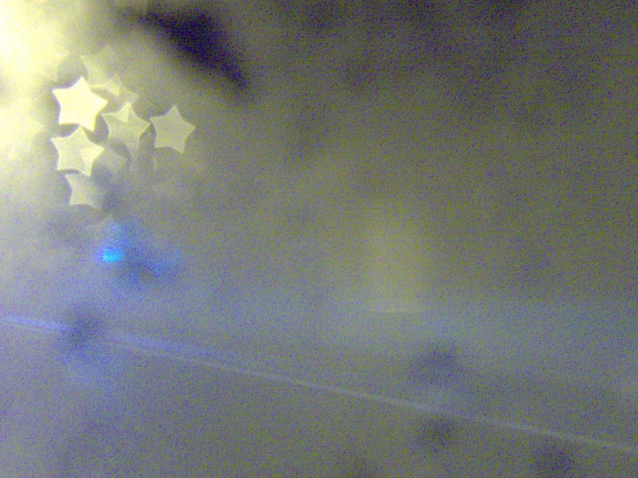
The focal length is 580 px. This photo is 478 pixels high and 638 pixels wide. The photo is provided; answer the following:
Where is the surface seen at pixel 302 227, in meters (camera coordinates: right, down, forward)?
(-0.24, -0.17, 9.10)

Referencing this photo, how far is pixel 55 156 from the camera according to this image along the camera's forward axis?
14848 millimetres

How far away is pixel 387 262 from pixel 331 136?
6.64ft

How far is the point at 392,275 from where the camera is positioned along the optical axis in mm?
7808

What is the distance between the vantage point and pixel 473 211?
698 centimetres

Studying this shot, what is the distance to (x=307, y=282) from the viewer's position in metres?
8.98

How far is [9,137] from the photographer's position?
15939 mm

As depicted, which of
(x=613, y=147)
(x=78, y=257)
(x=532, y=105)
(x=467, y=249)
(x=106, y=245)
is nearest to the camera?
(x=613, y=147)

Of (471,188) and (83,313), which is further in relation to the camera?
(83,313)

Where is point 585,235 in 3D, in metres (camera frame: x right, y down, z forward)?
(2.84, -0.03, 6.07)

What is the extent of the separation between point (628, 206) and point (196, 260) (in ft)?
24.5

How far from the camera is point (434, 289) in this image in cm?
728

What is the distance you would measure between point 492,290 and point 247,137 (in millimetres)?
4925

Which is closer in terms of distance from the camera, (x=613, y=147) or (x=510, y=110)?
(x=613, y=147)

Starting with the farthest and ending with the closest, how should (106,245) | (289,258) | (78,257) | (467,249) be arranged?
(78,257), (106,245), (289,258), (467,249)

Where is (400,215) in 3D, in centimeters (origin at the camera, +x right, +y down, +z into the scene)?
(111, -32, 784)

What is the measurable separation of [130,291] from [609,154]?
972 cm

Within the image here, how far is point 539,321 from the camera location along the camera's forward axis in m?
6.31

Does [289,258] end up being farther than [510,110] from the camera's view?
Yes

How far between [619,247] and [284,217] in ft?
16.6

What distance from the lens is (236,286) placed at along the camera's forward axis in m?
9.98

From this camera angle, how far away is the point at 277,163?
9.36m

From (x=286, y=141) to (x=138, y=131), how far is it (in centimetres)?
416
